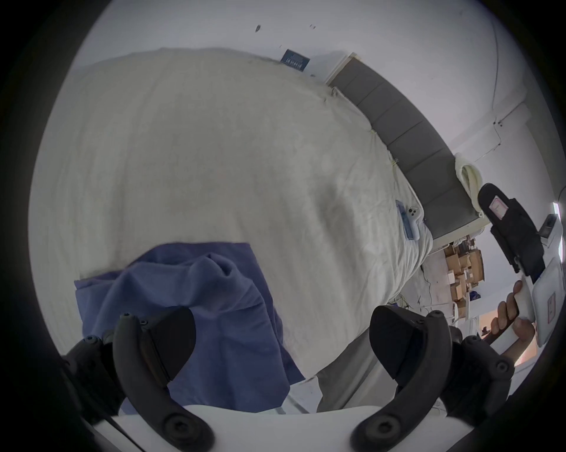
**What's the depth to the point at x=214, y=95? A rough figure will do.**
28cm

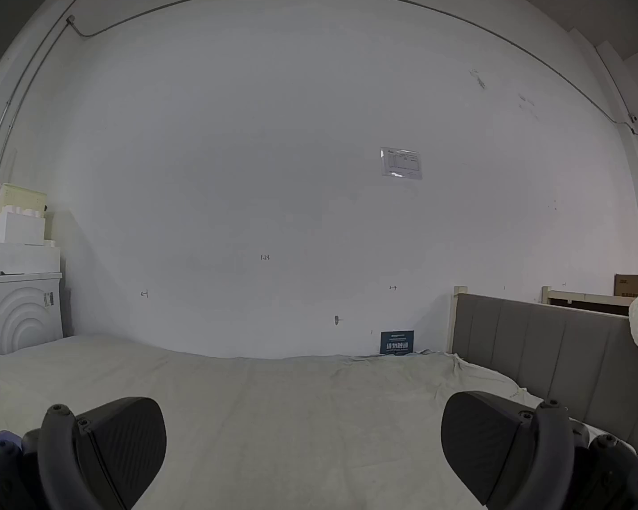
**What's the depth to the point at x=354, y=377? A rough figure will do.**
86cm

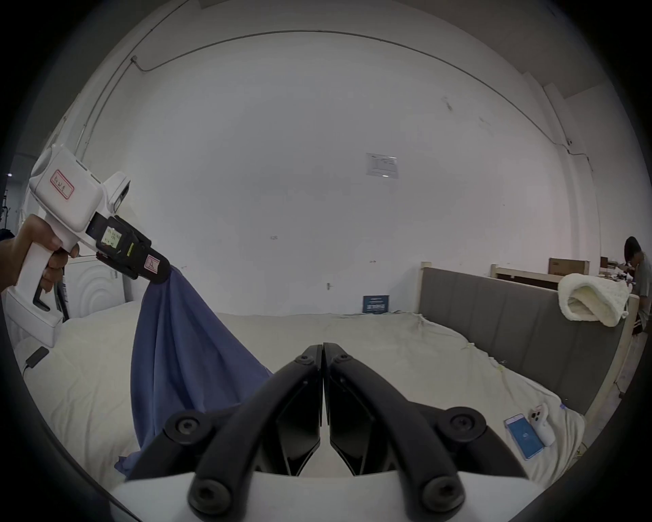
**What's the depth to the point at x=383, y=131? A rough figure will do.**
113cm

